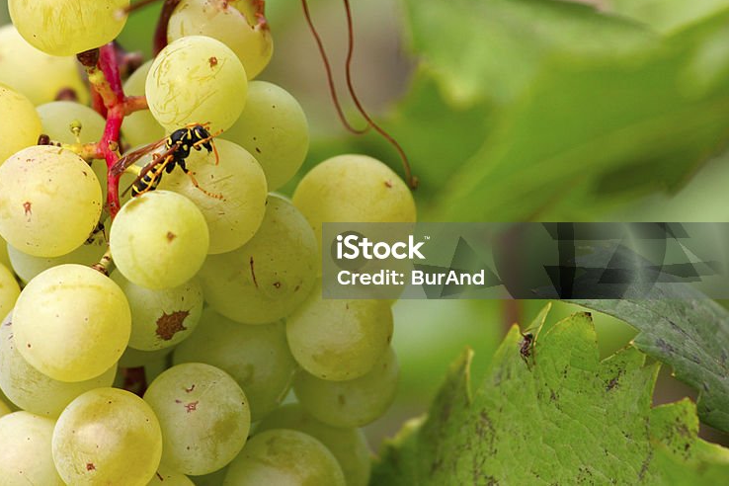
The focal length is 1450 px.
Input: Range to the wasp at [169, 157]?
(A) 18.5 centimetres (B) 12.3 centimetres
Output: A
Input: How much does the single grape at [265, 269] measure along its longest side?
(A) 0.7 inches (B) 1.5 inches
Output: A
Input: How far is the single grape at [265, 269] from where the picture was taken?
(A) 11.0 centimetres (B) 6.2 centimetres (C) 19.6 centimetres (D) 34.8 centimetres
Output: C
